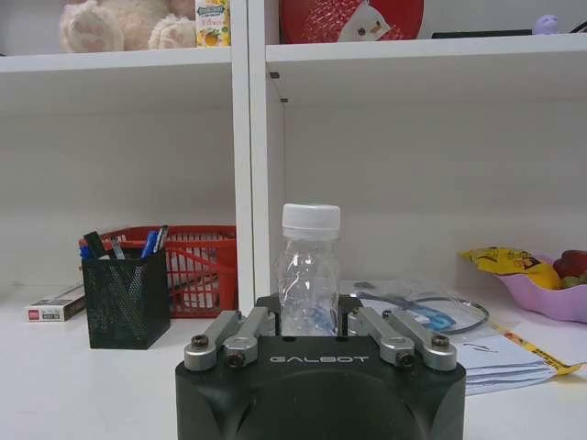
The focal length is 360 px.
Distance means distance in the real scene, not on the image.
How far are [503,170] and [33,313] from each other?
2.536 feet

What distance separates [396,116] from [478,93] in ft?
0.42

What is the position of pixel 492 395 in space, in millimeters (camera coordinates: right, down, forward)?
(181, 154, 317)

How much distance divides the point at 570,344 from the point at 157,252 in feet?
1.65

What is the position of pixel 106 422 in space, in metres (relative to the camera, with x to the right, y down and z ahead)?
(-0.150, 0.164, 0.293)

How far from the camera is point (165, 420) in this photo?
0.29 meters

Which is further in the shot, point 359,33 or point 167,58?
point 359,33

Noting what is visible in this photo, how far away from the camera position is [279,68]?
41.6 centimetres

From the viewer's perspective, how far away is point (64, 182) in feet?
2.20

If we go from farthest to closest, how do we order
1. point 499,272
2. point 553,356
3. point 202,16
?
point 499,272
point 202,16
point 553,356

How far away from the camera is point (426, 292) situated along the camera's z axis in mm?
519

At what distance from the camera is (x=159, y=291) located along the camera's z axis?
45.0cm

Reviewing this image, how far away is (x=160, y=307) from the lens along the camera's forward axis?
0.45 metres

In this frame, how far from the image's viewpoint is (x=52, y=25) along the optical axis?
0.64 m

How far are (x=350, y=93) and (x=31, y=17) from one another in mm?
592

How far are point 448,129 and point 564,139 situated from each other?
0.634ft

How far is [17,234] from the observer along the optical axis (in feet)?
2.26

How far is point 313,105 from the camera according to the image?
2.044 ft

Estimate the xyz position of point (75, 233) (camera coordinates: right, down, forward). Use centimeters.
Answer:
(-40.7, 1.9, 68.0)

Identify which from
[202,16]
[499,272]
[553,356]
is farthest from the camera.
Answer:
[499,272]

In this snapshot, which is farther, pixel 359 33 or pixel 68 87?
pixel 359 33

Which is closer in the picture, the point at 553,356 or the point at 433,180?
the point at 553,356

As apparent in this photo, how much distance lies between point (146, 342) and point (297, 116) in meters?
0.43
